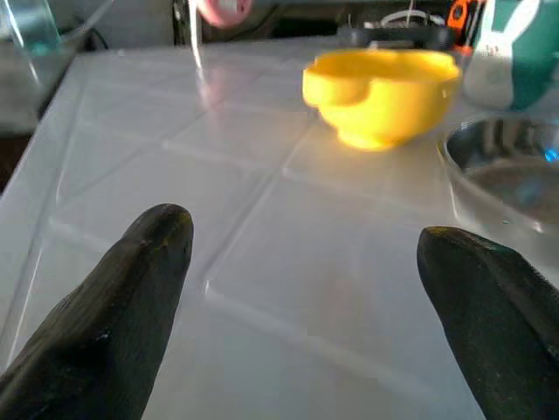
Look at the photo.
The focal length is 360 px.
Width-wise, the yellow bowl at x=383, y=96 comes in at 10cm.
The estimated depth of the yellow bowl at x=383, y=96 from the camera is 23cm.
